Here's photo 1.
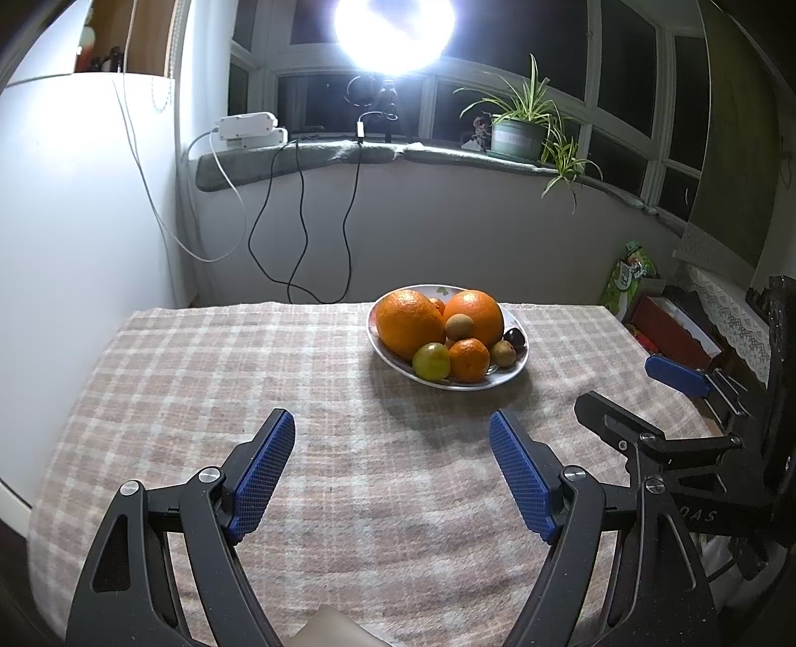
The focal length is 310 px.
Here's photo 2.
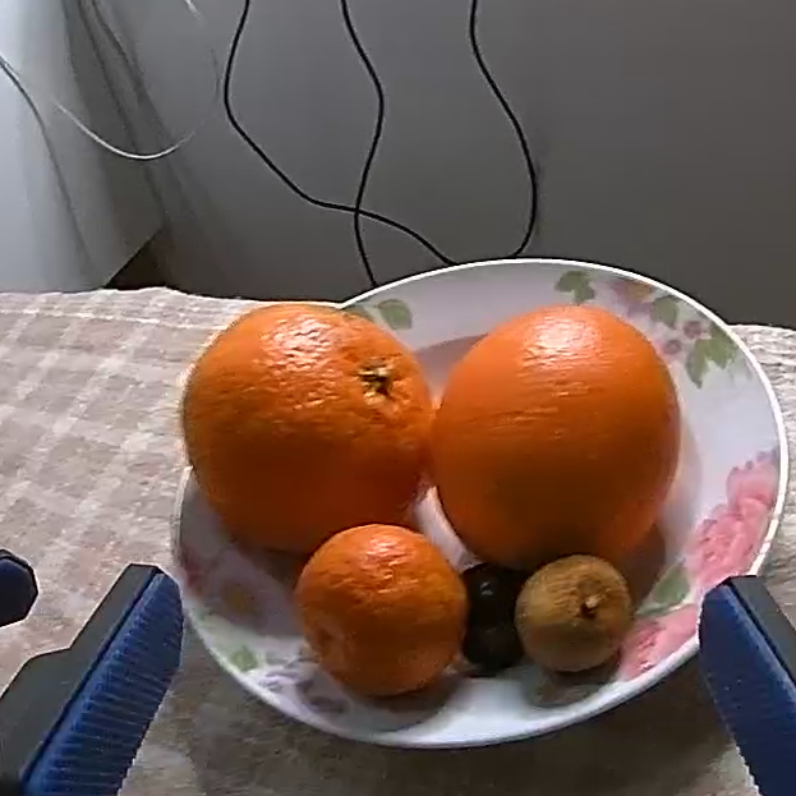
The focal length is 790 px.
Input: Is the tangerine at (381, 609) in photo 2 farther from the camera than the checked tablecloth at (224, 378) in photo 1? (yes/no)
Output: no
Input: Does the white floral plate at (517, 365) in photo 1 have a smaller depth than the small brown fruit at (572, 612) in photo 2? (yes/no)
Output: no
